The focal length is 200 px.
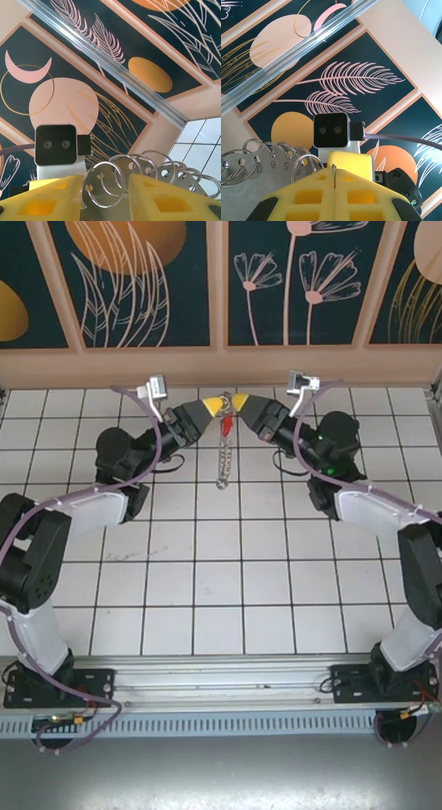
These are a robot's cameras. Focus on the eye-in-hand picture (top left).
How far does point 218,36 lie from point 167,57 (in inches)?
6.44

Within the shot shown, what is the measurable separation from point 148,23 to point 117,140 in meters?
0.42

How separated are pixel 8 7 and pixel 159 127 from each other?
0.73 m

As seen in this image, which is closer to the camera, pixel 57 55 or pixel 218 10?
pixel 218 10

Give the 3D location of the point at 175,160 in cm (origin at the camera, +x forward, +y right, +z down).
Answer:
(66.4, 21.0, 16.2)

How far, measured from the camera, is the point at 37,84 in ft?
2.36

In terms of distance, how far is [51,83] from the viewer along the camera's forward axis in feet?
2.41

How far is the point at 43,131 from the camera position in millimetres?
201

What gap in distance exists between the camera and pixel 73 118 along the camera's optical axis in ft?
2.42

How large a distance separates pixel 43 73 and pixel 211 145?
596 mm

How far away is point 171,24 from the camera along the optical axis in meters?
0.48

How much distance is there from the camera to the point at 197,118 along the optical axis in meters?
0.73

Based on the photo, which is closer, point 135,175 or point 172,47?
point 135,175

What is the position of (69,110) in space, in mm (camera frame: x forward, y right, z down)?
(739, -149, -2)

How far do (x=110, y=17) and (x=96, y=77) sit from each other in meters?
0.25

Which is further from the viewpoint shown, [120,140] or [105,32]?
[120,140]

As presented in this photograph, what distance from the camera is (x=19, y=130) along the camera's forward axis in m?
0.68

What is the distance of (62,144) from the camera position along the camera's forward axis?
204 millimetres

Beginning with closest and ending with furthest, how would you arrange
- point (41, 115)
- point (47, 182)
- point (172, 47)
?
point (47, 182) → point (172, 47) → point (41, 115)

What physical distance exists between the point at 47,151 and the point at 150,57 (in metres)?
0.51

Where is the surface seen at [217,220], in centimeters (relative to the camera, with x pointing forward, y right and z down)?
(5.7, 2.9, 3.1)

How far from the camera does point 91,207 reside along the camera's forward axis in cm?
11.3

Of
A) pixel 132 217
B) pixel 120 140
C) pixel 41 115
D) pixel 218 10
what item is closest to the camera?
pixel 132 217
